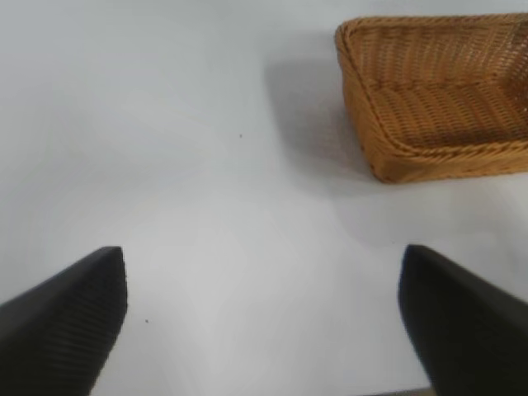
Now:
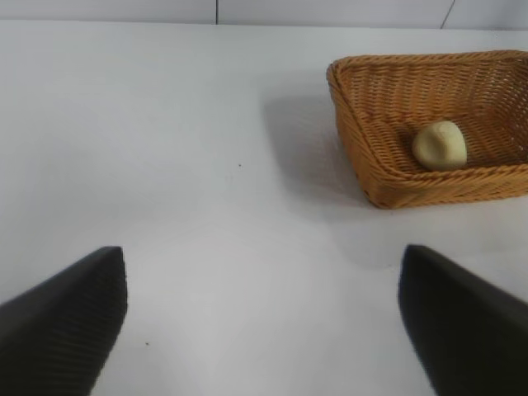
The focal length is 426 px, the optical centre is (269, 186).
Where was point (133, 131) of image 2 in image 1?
[128, 97]
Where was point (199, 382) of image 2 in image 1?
[198, 359]
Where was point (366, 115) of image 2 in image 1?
[374, 82]
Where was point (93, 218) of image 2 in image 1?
[89, 189]
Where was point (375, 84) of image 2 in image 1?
[386, 48]
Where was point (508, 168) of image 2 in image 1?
[521, 144]
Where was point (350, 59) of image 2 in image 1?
[360, 21]
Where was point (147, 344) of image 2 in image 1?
[146, 321]
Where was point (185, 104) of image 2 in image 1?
[183, 67]
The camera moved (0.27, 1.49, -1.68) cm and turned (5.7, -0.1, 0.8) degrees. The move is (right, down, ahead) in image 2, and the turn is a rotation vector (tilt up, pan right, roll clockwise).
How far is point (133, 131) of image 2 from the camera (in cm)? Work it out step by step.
In image 1: (128, 97)
Lens distortion: small
Corrected for the turn = (128, 97) rotated by (-5.7, 0.1, -0.8) degrees = (130, 142)
Shift in y = 142 − 131 = 11 px
Pixels from centre = 142 − 186 = -44 px
Depth = (focal length × move down − pixels from centre × move ahead) ÷ shift = (426 × 1.49 − (-44) × (-1.68)) ÷ 11 = (634.74 − 73.92) ÷ 11 = 560.82 ÷ 11 = 51.0 cm
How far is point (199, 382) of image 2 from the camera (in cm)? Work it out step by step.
In image 1: (198, 359)
Lens distortion: small
Corrected for the turn = (198, 359) rotated by (-5.7, 0.1, -0.8) degrees = (198, 412)
Shift in y = 412 − 382 = 30 px
Pixels from centre = 412 − 186 = 226 px
Depth = (focal length × move down − pixels from centre × move ahead) ÷ shift = (426 × 1.49 − 226 × (-1.68)) ÷ 30 = (634.74 − (-379.68)) ÷ 30 = 1014.42 ÷ 30 = 33.8 cm
